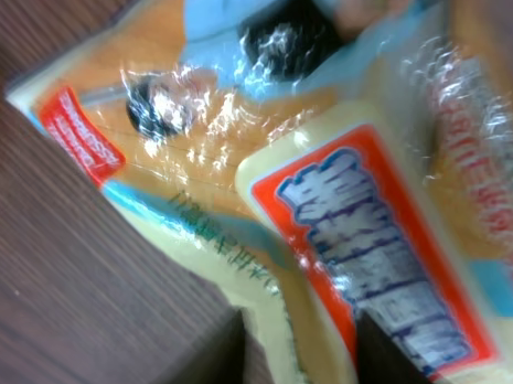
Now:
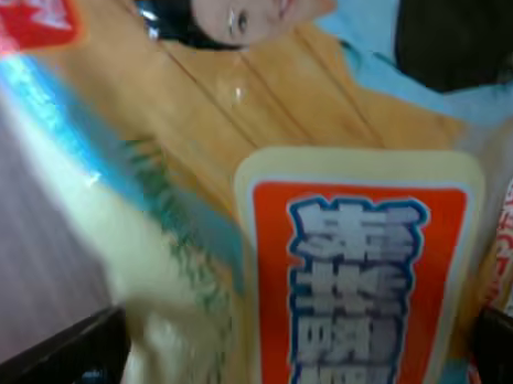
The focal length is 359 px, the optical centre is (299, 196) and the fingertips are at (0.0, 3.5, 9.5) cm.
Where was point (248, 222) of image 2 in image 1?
[261, 214]
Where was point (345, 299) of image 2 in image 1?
[353, 240]
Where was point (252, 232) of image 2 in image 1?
[267, 220]
